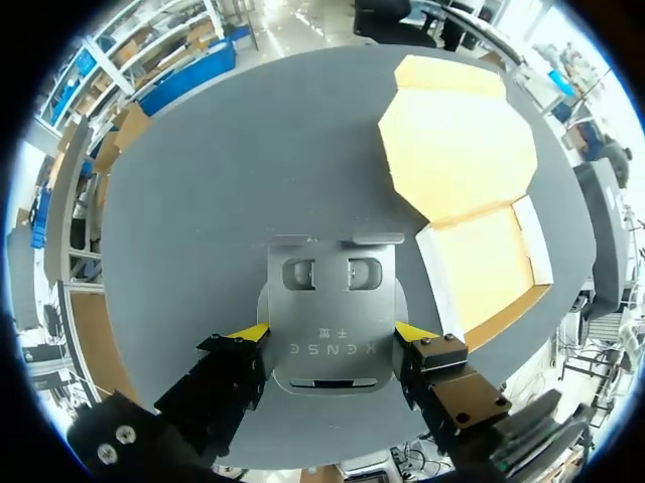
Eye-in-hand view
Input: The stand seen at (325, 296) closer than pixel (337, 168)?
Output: Yes.
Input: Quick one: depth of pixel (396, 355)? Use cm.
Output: 8.6 cm.
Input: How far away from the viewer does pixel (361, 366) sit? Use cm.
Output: 9.1 cm.
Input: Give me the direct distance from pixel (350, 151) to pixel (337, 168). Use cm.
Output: 3.2 cm.
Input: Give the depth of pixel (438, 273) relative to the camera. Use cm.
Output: 20.2 cm.
